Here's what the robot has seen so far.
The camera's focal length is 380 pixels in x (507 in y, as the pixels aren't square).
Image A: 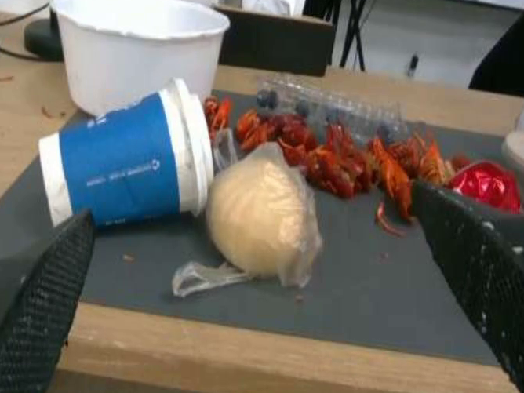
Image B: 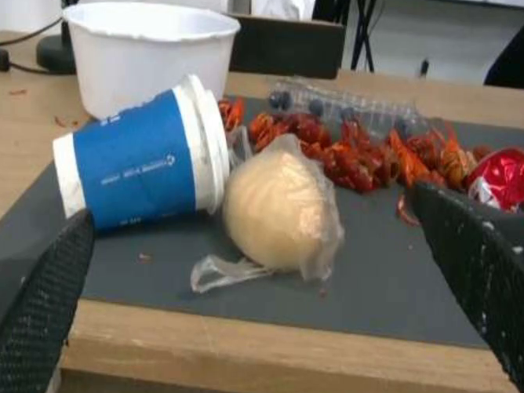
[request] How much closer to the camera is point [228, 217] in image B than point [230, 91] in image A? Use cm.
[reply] 31.1 centimetres
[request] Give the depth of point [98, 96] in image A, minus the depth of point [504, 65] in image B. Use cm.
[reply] -139.1 centimetres
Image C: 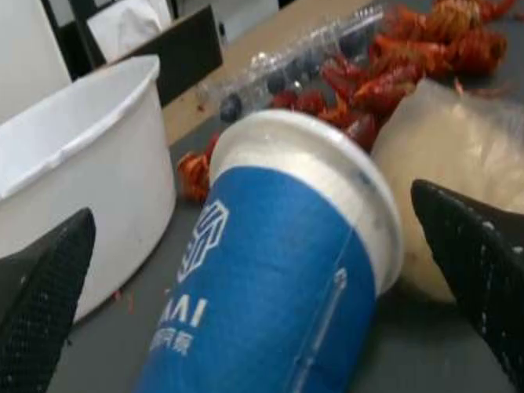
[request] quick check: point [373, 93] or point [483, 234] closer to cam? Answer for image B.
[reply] Point [483, 234]
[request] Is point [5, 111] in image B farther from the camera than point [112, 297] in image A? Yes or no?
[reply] Yes
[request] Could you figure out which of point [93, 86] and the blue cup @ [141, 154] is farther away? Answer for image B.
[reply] Point [93, 86]
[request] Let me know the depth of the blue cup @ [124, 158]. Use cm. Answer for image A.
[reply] 27.5 centimetres
